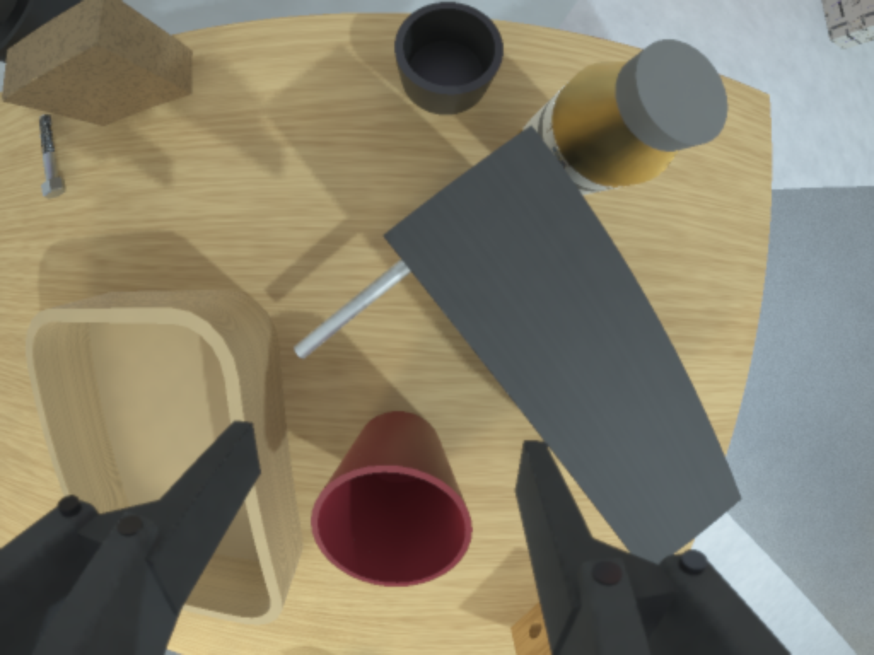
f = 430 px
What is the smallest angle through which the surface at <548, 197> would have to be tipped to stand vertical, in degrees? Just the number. 90
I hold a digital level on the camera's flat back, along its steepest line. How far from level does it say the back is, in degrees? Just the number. 13
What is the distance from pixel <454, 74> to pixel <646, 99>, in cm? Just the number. 13.7
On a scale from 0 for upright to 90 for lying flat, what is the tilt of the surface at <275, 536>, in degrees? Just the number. 1
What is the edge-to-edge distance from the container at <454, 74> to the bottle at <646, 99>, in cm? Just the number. 2.5
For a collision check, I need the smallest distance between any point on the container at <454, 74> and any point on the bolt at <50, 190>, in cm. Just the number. 22.4
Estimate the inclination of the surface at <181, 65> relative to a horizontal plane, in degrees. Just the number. 90
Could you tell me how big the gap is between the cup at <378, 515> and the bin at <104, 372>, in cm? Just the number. 3.4
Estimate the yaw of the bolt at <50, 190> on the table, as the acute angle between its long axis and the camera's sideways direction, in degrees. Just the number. 74
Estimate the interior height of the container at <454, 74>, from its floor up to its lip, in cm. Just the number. 3.5
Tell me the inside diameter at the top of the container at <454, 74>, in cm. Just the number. 4.1
